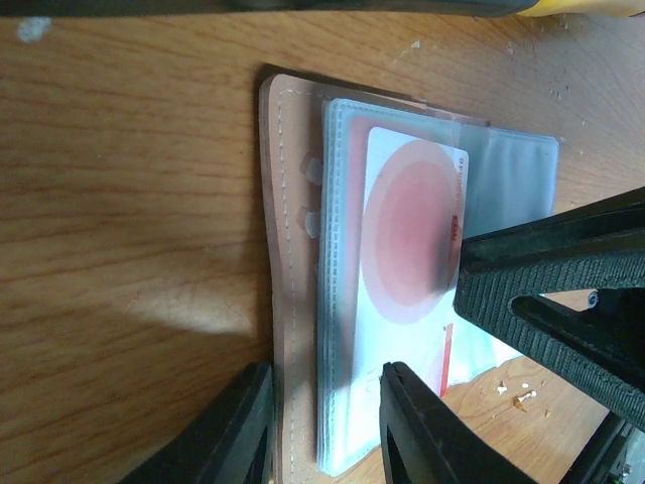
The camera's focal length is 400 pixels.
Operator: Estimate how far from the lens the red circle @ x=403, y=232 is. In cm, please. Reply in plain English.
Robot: The red circle @ x=403, y=232 is at a depth of 10.8 centimeters.
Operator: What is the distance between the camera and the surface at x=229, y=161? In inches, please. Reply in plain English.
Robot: The surface at x=229, y=161 appears at a camera distance of 3.3 inches.
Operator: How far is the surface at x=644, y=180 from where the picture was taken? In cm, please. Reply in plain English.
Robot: The surface at x=644, y=180 sits 37.6 centimeters from the camera.
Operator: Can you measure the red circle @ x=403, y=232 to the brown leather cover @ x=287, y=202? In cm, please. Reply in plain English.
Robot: A string stretched from the red circle @ x=403, y=232 to the brown leather cover @ x=287, y=202 would measure 3.5 centimeters.
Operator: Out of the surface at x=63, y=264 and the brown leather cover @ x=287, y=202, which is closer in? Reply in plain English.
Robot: The nearer to the camera, of the surface at x=63, y=264 and the brown leather cover @ x=287, y=202, is the surface at x=63, y=264.
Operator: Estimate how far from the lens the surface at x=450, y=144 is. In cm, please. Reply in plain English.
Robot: The depth of the surface at x=450, y=144 is 12.1 centimeters.
